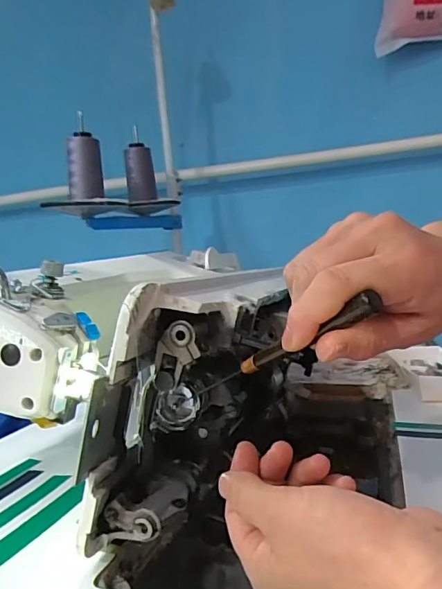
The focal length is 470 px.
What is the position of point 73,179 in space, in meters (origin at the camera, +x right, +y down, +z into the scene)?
(-0.214, -0.167, 0.682)

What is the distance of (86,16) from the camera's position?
0.864 meters

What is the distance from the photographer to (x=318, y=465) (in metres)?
0.255

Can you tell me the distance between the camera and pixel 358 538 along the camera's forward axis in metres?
0.184

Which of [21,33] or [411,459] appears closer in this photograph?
[411,459]

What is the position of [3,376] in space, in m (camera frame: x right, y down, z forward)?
(-0.155, 0.058, 0.334)

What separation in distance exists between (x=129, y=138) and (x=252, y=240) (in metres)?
0.375

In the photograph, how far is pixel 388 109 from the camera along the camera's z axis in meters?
1.008

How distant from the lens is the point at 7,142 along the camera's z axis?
111.4 cm

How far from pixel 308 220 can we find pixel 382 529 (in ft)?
3.132

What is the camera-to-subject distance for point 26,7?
2.785ft

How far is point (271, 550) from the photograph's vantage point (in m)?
0.208

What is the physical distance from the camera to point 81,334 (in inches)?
14.54

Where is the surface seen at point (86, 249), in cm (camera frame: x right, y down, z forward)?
(-37.1, -12.3, 129.2)

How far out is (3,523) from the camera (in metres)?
0.355

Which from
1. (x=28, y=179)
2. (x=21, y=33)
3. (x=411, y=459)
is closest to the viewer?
(x=411, y=459)

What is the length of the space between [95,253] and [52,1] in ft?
2.076

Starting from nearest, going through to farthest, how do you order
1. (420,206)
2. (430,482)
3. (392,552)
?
(392,552) < (430,482) < (420,206)

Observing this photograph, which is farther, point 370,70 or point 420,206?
point 420,206

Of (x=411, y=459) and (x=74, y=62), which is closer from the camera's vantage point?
(x=411, y=459)

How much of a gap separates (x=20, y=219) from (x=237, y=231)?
0.573 m

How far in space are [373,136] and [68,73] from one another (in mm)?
681

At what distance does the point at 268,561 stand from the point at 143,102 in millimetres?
969
